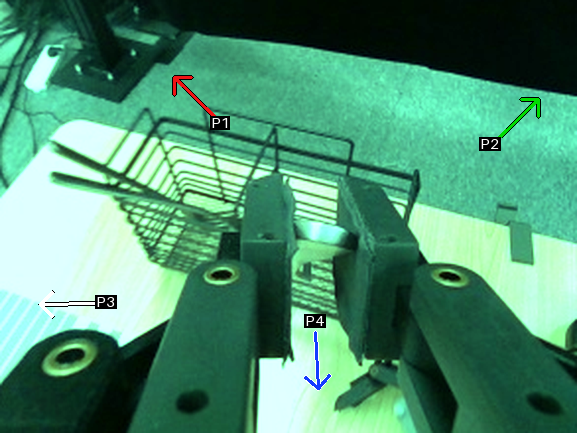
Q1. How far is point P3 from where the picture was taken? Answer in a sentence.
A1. I'd estimate 38.3cm.

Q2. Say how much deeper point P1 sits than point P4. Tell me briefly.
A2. Looks like 115.4cm.

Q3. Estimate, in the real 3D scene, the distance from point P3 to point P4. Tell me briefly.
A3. Just about 25.9cm.

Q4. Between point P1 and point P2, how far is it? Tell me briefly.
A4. Approximately 124.3cm.

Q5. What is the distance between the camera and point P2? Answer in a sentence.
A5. That's 143.2cm.

